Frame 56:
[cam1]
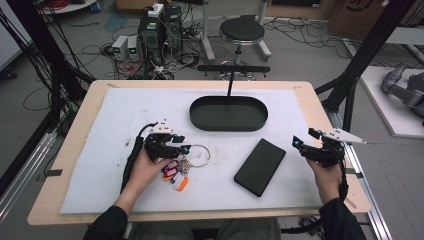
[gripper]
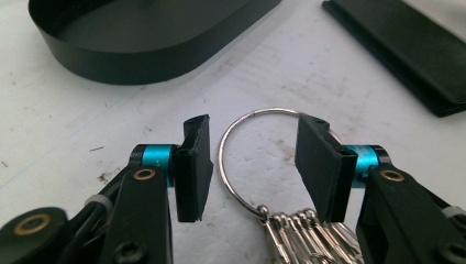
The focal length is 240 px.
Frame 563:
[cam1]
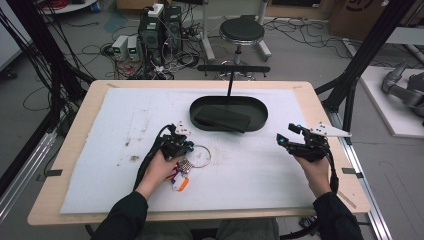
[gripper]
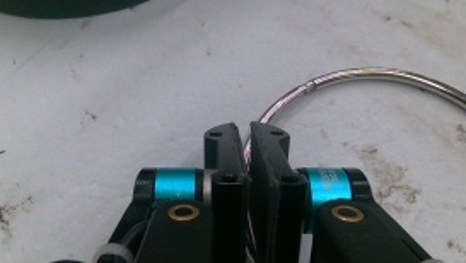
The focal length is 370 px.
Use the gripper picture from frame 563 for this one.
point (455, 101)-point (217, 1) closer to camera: point (455, 101)
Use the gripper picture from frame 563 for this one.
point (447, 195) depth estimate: 11.2 centimeters
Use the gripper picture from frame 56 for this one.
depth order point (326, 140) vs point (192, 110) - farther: point (192, 110)
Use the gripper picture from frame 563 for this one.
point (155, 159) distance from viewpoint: 11.5 centimeters
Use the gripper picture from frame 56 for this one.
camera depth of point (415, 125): 19.0 centimeters
